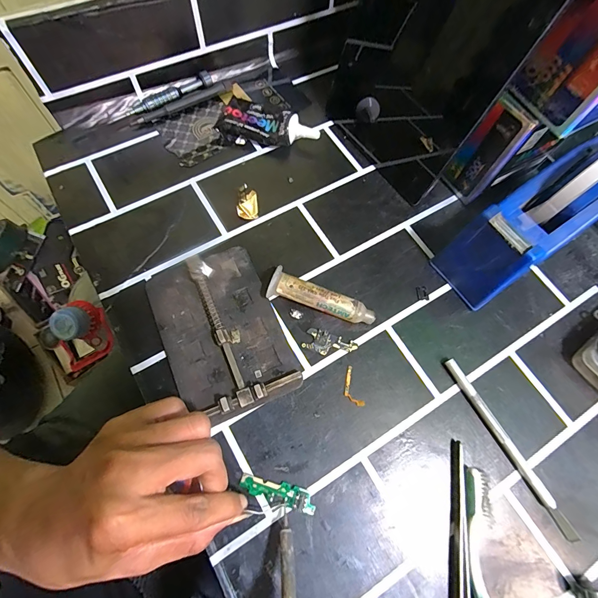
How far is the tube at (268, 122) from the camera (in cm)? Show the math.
Edge pixels: (222, 112), (319, 138)
Real size ~ 10.0 cm
Size in pixels = sqrt((319 - 222)**2 + (138 - 112)**2) = 100 px
Focal length ~ 340 px
Depth = focal length * real size / size in pixels = 340 * 10.0 / 100 = 34.0 cm
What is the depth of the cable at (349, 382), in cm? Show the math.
Edge pixels: (347, 366), (362, 406)
Real size ~ 3.4 cm
Size in pixels = sqrt((362 - 347)**2 + (406 - 366)**2) = 43 px
Depth = focal length * real size / size in pixels = 340 * 3.4 / 43 = 26.9 cm
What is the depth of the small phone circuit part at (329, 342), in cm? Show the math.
Edge pixels: (306, 330), (356, 349)
Real size ~ 4.3 cm
Size in pixels = sqrt((356 - 306)**2 + (349 - 330)**2) = 53 px
Depth = focal length * real size / size in pixels = 340 * 4.3 / 53 = 27.6 cm
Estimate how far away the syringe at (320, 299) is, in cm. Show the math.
Edge pixels: (270, 279), (372, 324)
Real size ~ 9.0 cm
Size in pixels = sqrt((372 - 270)**2 + (324 - 279)**2) = 111 px
Depth = focal length * real size / size in pixels = 340 * 9.0 / 111 = 27.6 cm
